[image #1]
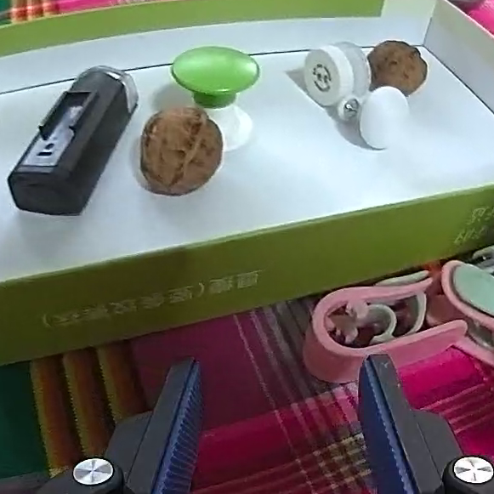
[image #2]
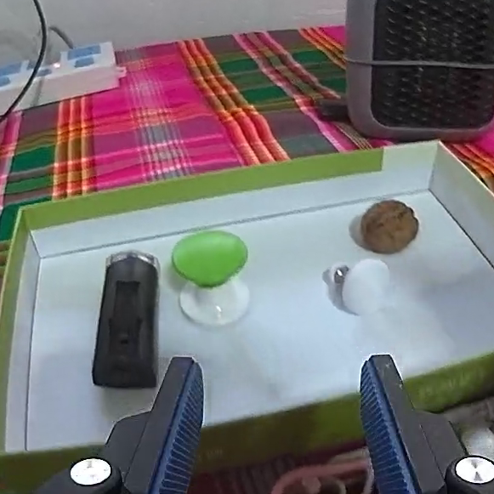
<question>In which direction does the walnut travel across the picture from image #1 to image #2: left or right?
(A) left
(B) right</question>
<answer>B</answer>
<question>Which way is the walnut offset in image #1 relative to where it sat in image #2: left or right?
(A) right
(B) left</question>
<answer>B</answer>
